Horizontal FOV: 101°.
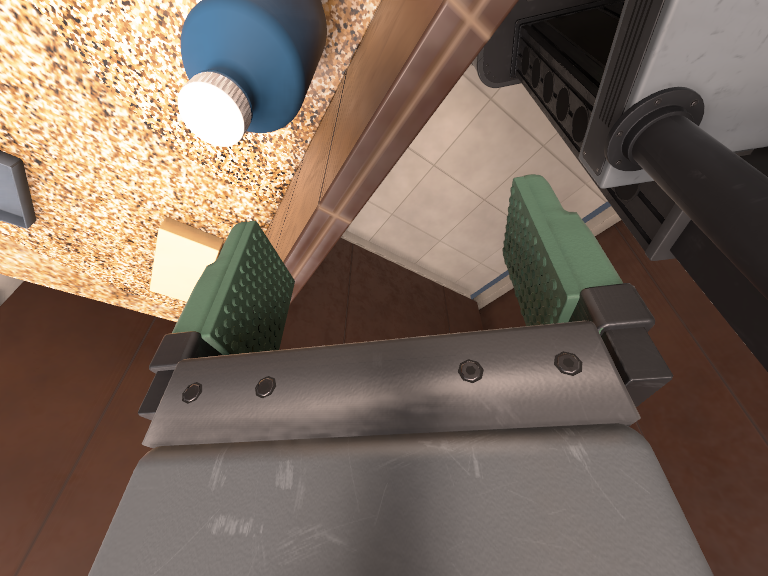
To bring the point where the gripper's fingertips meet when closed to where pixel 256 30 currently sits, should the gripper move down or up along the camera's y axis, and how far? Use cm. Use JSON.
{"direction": "up", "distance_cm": 14.0}

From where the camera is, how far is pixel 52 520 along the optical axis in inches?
24.16

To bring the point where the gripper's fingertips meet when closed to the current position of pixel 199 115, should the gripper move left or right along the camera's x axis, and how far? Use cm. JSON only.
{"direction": "left", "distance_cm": 10.7}

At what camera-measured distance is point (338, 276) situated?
4.594ft

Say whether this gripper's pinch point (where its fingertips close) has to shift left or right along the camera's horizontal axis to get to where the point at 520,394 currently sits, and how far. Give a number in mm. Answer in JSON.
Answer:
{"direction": "right", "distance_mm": 24}

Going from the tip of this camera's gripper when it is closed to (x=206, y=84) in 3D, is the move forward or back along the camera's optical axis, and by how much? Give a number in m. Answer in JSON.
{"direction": "forward", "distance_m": 0.040}

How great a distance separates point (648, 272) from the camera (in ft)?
4.47

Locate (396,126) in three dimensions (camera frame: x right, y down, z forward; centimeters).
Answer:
(0.6, -8.3, 16.2)

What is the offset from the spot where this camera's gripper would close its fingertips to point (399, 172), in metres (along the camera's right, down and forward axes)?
(0.068, -0.495, 1.280)

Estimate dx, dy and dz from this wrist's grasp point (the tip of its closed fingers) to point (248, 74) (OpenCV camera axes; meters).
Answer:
(-0.086, -0.114, 0.070)

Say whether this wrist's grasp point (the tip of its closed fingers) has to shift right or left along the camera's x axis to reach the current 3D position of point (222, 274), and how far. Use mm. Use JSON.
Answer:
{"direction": "left", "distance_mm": 54}

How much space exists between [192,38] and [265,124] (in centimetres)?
6.0

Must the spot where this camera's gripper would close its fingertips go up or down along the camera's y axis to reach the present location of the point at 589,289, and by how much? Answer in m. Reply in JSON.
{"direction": "down", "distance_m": 0.021}

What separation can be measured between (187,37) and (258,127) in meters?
0.06

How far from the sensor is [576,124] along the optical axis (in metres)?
0.59

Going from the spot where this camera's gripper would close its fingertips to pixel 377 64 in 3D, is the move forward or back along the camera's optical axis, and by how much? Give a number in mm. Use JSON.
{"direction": "forward", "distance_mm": 71}

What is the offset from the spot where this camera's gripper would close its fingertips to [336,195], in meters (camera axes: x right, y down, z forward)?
(-0.030, -0.036, 0.065)

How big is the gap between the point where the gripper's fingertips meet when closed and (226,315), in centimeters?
6.6

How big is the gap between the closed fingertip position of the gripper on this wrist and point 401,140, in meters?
0.07

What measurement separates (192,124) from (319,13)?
0.643 feet
